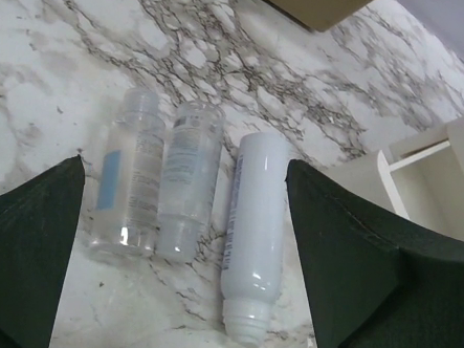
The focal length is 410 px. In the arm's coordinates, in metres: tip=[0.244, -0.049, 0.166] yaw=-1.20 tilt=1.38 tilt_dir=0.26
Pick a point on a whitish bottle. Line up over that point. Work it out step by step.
Whitish bottle: pixel (127, 209)
Where the gripper would land: (75, 240)
Gap right in the picture ≈ 0.021 m
Gap up in the picture ≈ 0.015 m
Picture right, in the arm's axes = (cos(yaw), sin(yaw)) = (cos(-1.20), sin(-1.20)) = (0.362, -0.932)
Picture up, in the arm's axes = (-sin(yaw), cos(yaw)) = (0.932, 0.362)
Move = gap right * picture right + gap up * picture up = 0.021 * (0.362, -0.932) + 0.015 * (0.932, 0.362) = (0.022, -0.014) m
Target = tip + move = (0.244, -0.049) + (0.022, -0.014) = (0.266, -0.063) m
Length of the move = sqrt(0.022^2 + (-0.014)^2) = 0.026 m
Already lined up (within 0.02 m)? 0.026 >= 0.02, so no
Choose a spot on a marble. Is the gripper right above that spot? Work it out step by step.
Marble: pixel (24, 1)
Where the gripper would land: (75, 240)
Gap right in the picture ≈ -0.066 m
Gap up in the picture ≈ 0.176 m
Picture right, in the arm's axes = (cos(yaw), sin(yaw)) = (cos(-1.20), sin(-1.20)) = (0.362, -0.932)
Picture up, in the arm's axes = (-sin(yaw), cos(yaw)) = (0.932, 0.362)
Move = gap right * picture right + gap up * picture up = -0.066 * (0.362, -0.932) + 0.176 * (0.932, 0.362) = (0.140, 0.125) m
Target = tip + move = (0.244, -0.049) + (0.140, 0.125) = (0.384, 0.076) m
Length of the move = sqrt(0.140^2 + 0.125^2) = 0.188 m
Lined up (within 0.02 m)? 0.188 >= 0.02, so no
